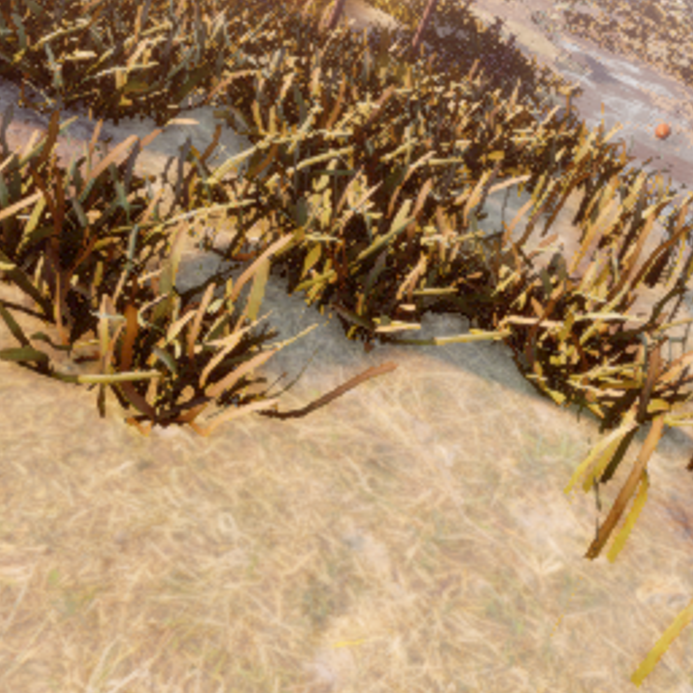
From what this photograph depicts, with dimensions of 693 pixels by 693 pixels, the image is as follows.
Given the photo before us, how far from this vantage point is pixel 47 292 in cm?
623

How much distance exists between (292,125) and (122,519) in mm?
5259

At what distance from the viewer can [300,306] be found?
7387mm

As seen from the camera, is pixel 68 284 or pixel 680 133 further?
pixel 680 133

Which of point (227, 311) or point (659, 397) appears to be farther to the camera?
point (659, 397)

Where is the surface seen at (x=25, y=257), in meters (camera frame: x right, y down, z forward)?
(-2.15, -0.67, 6.15)

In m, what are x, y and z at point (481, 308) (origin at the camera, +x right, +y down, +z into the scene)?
(1.25, -0.39, 7.89)

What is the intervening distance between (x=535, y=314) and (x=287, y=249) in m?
2.41

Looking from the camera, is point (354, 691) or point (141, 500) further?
point (141, 500)

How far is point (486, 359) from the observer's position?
7.70 meters

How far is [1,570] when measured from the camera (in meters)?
4.68

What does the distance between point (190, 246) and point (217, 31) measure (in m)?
4.53

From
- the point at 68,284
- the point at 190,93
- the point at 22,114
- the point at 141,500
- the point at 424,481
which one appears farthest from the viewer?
the point at 190,93

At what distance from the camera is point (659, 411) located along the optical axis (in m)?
7.59

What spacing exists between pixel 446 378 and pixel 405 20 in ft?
52.0

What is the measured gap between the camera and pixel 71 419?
5.58 m

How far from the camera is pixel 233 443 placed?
586 centimetres

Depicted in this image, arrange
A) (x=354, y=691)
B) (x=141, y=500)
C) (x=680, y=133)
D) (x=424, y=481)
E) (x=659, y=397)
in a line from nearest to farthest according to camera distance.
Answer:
(x=354, y=691), (x=141, y=500), (x=424, y=481), (x=659, y=397), (x=680, y=133)

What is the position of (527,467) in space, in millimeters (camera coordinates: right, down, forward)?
(1378, 837, 6685)

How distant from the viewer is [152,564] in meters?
4.98

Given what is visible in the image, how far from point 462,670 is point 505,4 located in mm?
33194

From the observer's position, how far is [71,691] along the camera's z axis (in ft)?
14.2

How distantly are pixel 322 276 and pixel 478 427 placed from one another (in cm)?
174
